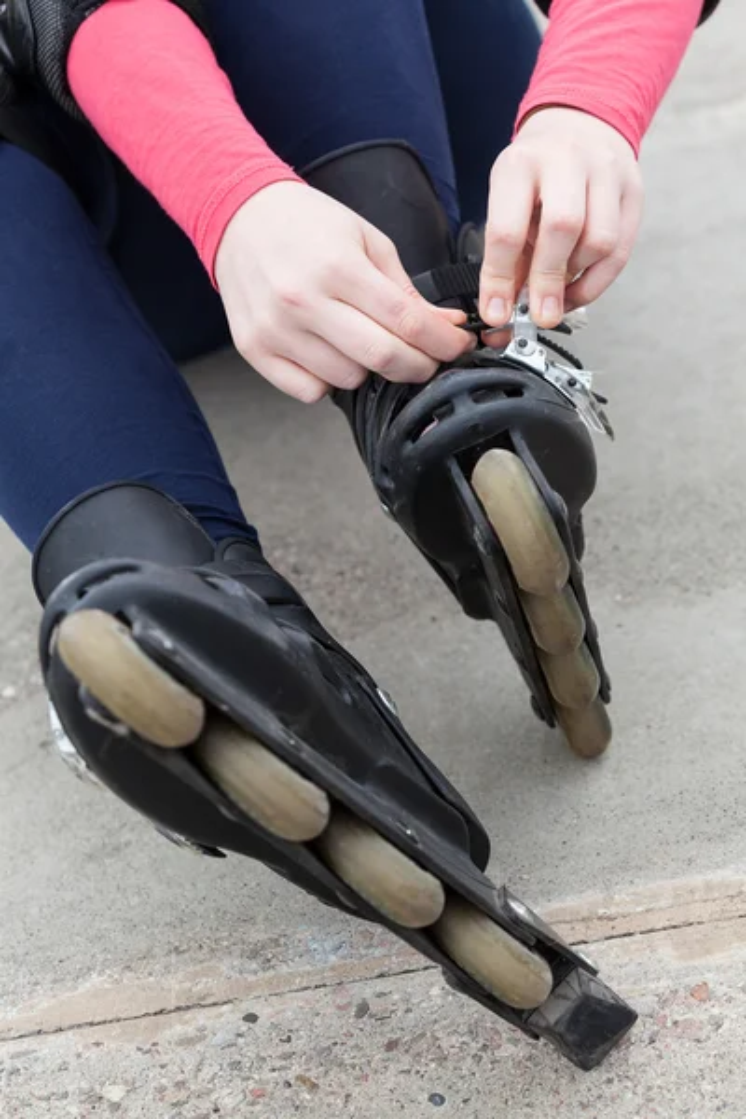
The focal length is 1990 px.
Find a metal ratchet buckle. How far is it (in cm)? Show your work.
Position in the image: (556, 370)
Opposite edges: (513, 312), (612, 439)
Apparent size = √((612 - 513)² + (439 - 312)²) = 161 px
Actual size ≈ 8.2 cm
Depth = focal length · actual size / apparent size = 1990 · 8.2 / 161 = 101.4 cm
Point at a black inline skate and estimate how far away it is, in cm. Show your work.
Position in the image: (288, 728)
Opposite edges: (116, 489), (579, 1063)
Apparent size = √((579 - 116)² + (1063 - 489)²) = 737 px
Actual size ≈ 31.7 cm
Depth = focal length · actual size / apparent size = 1990 · 31.7 / 737 = 85.6 cm
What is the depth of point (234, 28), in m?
1.164
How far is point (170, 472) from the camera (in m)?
1.069
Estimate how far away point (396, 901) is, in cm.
84.6
